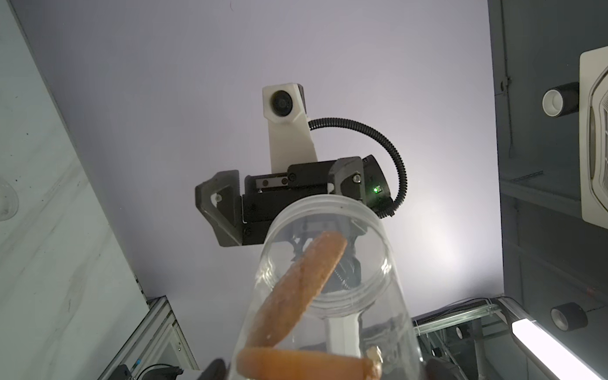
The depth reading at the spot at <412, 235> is 31 inches.
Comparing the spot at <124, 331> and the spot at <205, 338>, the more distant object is the spot at <205, 338>.
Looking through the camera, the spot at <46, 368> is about 18 inches away.
